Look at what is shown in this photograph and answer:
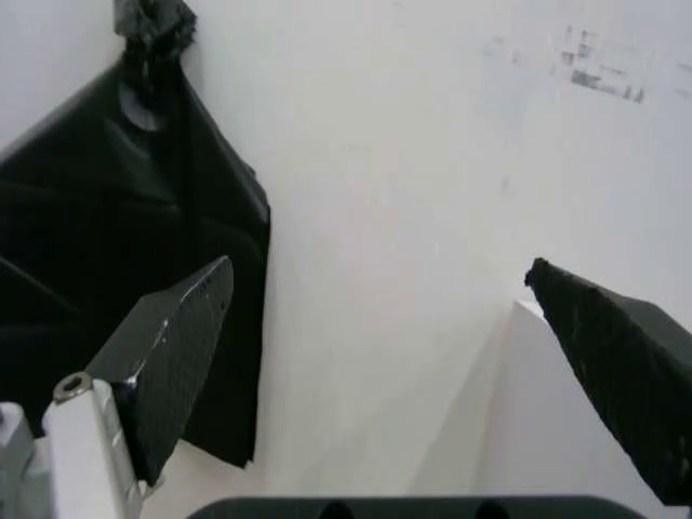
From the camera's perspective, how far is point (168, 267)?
1.407 ft

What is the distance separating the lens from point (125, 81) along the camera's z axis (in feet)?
1.262

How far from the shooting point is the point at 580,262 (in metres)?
0.499

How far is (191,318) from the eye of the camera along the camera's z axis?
9.4cm
